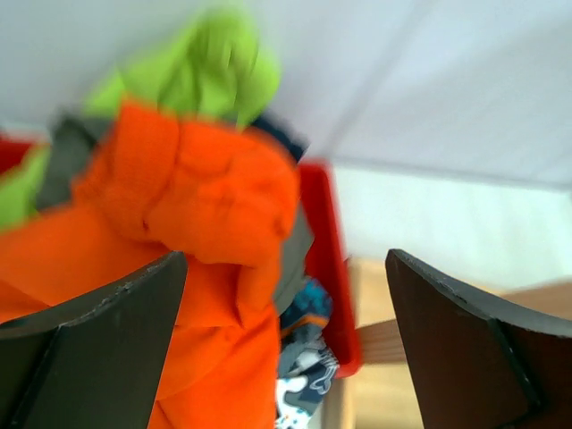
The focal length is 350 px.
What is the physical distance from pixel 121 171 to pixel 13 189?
157 millimetres

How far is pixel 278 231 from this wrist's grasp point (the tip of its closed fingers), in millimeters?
94

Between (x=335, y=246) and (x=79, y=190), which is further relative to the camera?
(x=335, y=246)

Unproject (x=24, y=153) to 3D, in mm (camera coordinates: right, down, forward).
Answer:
(-299, -69, 395)

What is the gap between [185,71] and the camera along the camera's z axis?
36.8 centimetres

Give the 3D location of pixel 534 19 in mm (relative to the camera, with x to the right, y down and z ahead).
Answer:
(274, -216, 383)

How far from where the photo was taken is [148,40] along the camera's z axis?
0.380m

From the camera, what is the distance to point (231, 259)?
0.741 ft

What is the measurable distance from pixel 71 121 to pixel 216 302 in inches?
8.03

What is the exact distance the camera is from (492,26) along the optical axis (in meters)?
0.389

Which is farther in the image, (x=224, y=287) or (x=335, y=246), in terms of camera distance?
(x=335, y=246)

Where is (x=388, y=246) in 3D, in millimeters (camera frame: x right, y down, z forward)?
(169, 53, 578)

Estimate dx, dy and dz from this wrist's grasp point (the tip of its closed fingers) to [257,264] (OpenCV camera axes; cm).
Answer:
(-1.7, 1.5, 8.1)

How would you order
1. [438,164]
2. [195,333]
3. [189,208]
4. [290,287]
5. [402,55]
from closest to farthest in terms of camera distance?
[189,208] → [195,333] → [290,287] → [402,55] → [438,164]

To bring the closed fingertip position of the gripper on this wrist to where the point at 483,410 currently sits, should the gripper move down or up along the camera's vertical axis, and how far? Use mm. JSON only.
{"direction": "down", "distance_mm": 26}

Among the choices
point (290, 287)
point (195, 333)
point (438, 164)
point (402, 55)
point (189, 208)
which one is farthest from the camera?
point (438, 164)

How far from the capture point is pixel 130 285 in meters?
0.102

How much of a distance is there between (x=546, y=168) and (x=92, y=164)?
2.635 feet

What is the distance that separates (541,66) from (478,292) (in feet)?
1.626

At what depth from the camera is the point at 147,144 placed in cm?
25.5

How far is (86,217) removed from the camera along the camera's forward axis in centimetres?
26.3

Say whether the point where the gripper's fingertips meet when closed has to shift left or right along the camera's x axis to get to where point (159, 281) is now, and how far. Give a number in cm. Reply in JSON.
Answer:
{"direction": "left", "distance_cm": 4.2}

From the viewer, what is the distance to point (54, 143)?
0.986 ft

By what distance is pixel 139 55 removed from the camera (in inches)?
15.62

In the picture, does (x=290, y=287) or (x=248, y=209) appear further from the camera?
(x=290, y=287)

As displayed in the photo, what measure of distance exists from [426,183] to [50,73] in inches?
24.13

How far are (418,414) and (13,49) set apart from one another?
661 mm
